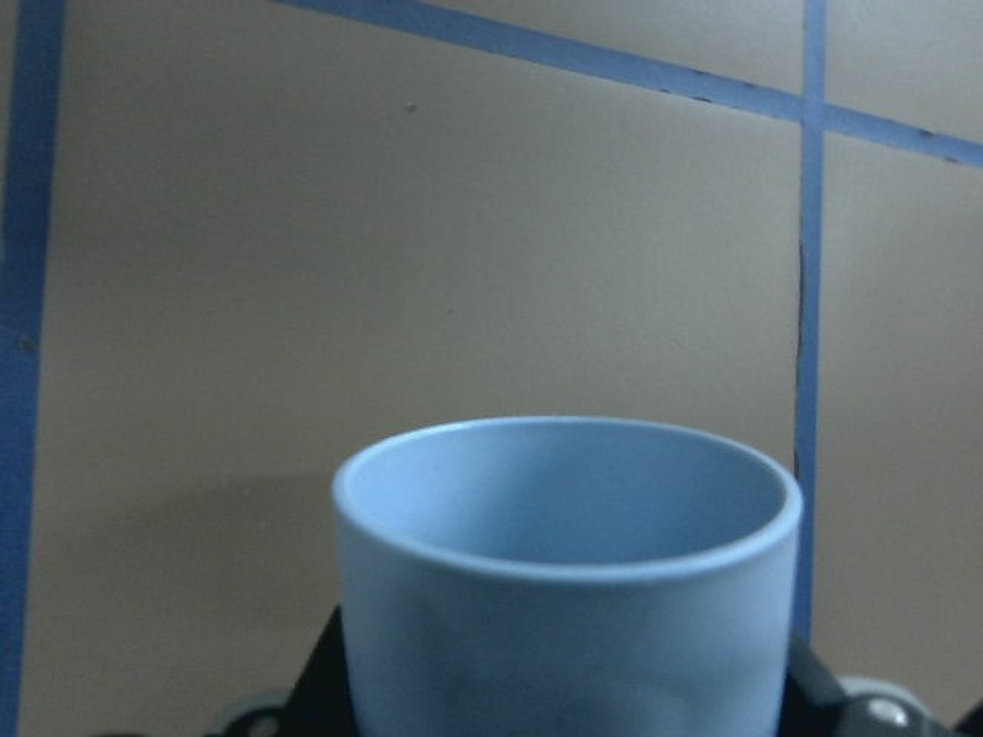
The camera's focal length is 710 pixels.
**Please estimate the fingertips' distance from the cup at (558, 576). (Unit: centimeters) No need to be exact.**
roughly 6 cm

